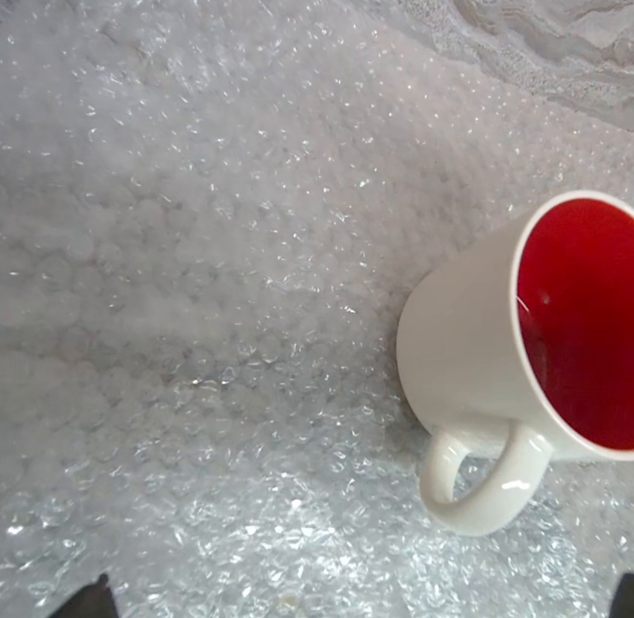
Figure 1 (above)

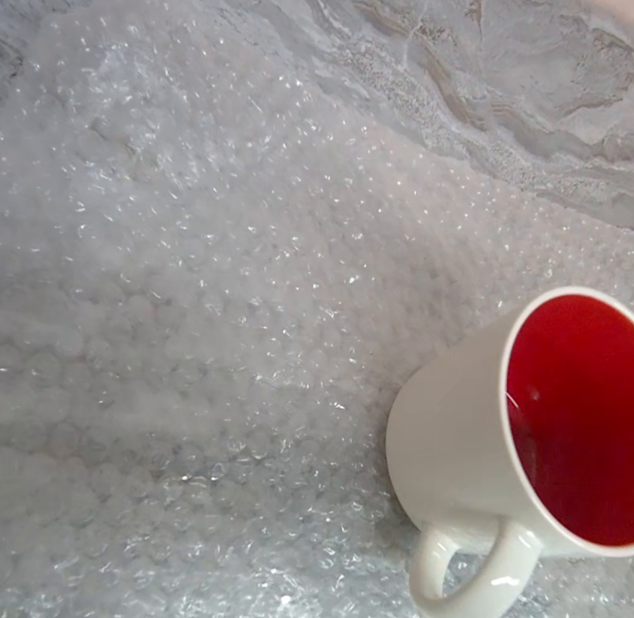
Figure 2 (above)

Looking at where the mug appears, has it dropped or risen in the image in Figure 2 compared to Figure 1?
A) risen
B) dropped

B) dropped

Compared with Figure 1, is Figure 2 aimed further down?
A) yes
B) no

B) no

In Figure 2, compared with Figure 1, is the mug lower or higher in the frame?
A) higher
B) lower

B) lower

